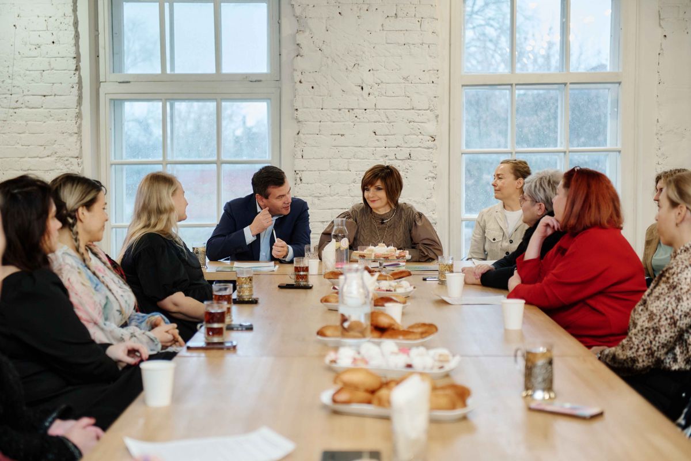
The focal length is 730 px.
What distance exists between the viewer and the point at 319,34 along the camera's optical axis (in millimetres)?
5590

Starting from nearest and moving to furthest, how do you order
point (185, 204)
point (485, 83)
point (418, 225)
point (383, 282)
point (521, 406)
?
1. point (521, 406)
2. point (383, 282)
3. point (185, 204)
4. point (418, 225)
5. point (485, 83)

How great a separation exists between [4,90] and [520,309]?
4790mm

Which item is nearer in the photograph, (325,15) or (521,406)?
(521,406)

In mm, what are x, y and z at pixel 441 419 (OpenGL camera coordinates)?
(185, -365, -1413)

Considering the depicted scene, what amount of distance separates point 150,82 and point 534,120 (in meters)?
3.04

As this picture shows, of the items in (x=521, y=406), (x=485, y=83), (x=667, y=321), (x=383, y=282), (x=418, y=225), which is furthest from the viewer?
(x=485, y=83)

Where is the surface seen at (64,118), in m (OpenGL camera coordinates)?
(-2.18, 0.87, -5.68)

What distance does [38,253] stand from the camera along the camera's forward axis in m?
2.06

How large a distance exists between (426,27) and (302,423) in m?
4.64

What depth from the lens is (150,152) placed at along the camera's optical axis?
230 inches

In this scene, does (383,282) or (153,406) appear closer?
(153,406)

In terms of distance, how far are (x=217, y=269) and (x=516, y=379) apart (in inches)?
104

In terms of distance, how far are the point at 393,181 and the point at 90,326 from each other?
8.90 ft

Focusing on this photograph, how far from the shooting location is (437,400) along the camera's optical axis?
142 cm

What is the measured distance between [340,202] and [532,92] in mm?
1740

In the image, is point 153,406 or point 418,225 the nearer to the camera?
point 153,406

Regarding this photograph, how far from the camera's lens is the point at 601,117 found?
5.77m

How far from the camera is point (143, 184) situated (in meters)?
3.38

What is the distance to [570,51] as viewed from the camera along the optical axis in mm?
5688

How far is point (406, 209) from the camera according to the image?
4.95 meters

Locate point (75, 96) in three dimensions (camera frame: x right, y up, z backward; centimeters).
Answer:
(-210, 104, -568)

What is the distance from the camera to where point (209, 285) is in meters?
3.63
